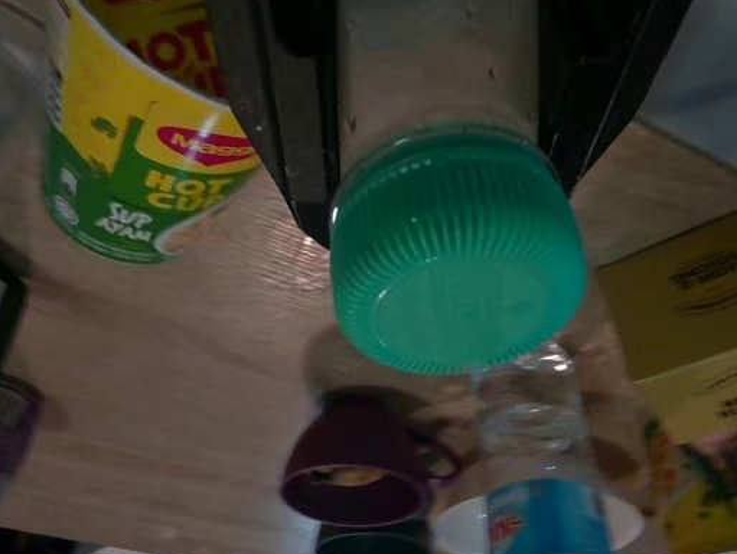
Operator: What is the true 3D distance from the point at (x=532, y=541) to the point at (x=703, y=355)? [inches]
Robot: 4.5 inches
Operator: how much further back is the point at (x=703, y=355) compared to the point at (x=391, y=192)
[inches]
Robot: 6.8 inches
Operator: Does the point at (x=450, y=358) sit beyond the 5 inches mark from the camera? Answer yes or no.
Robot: no
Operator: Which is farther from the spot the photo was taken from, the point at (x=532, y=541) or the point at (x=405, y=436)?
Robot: the point at (x=405, y=436)
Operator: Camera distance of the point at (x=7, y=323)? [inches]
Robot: 12.3 inches
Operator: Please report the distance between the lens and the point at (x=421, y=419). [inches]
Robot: 16.1 inches
